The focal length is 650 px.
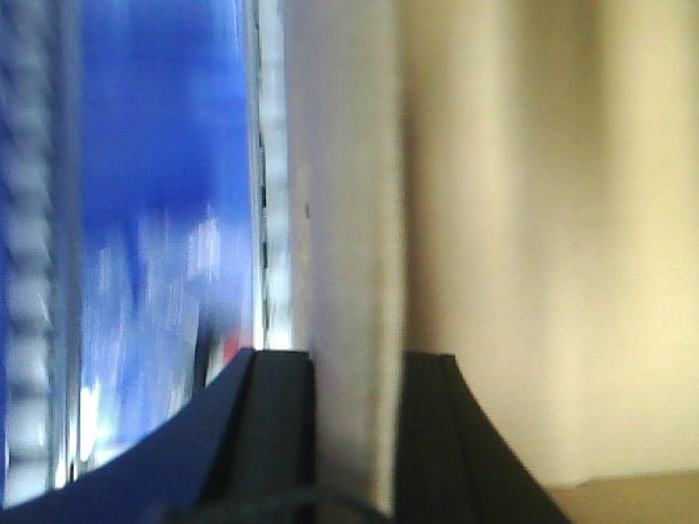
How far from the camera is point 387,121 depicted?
78mm

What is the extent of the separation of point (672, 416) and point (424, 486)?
294 millimetres

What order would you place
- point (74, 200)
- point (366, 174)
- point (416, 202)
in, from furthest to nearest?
point (74, 200) → point (416, 202) → point (366, 174)

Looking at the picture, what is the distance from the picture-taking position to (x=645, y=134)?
1.068ft

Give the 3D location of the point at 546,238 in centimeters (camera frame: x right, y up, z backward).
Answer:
(9.4, 1.1, -31.6)

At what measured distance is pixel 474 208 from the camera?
308mm

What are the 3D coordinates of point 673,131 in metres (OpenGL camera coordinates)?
(0.160, 0.065, -0.328)

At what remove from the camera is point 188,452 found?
81mm

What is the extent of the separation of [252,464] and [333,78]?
0.050 m

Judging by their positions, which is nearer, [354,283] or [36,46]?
[354,283]

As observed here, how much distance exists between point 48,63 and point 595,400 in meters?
0.389

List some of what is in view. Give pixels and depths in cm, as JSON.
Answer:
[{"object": "box", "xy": [560, 231], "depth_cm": 31.7}]

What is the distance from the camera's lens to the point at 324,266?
8.4 centimetres

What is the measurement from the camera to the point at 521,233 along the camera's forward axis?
31.3 cm

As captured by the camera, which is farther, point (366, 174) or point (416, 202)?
point (416, 202)

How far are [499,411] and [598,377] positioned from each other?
52mm

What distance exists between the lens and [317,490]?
8.4 centimetres

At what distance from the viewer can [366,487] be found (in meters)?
0.083
